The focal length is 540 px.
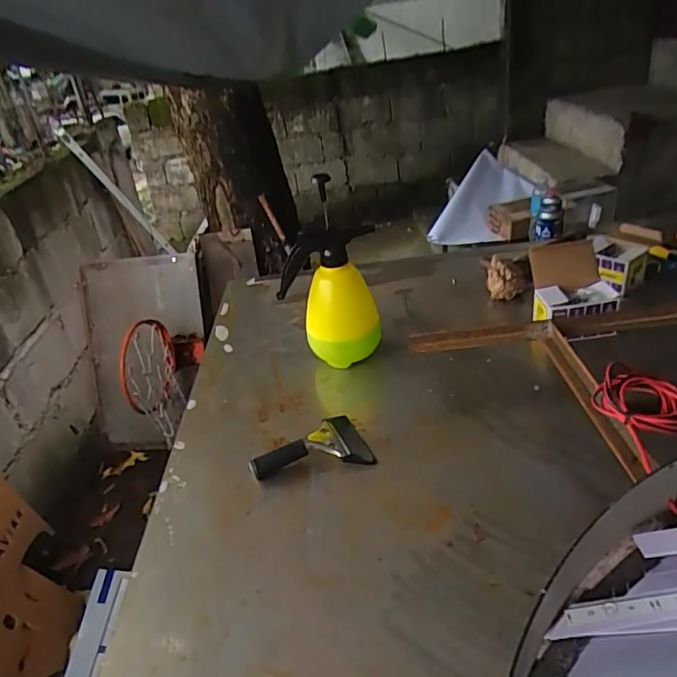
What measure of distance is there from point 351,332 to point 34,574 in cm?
121.9

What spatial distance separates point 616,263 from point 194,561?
37.60 inches

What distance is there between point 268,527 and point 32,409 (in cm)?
141.1

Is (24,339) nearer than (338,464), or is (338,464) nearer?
(338,464)

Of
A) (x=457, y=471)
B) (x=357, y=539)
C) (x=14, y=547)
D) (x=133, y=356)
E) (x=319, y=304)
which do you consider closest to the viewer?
(x=357, y=539)

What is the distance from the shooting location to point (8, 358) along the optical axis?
1745mm

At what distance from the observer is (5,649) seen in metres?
1.313

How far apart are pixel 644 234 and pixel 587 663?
94.3 centimetres

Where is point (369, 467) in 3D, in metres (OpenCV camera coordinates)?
(0.047, 0.193, 0.813)

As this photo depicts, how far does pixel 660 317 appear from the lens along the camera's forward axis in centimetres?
91.4

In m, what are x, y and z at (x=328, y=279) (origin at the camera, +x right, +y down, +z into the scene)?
(-0.019, -0.108, 0.997)

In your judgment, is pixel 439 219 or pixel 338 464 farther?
pixel 439 219

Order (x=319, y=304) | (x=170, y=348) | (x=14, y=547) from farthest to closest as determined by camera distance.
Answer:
(x=170, y=348) > (x=14, y=547) > (x=319, y=304)

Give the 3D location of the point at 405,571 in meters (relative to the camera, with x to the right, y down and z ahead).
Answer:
(0.080, 0.281, 0.657)

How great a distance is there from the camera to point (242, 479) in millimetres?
823

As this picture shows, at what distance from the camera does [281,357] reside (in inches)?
44.55

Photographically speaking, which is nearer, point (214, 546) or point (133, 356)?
point (214, 546)

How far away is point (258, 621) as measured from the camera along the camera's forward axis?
0.625 meters

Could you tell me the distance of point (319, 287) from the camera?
3.321ft

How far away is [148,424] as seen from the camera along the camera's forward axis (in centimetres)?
219.0

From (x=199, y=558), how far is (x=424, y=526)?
298 mm

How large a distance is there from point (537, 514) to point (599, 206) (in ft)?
3.630

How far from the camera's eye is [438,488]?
762 mm
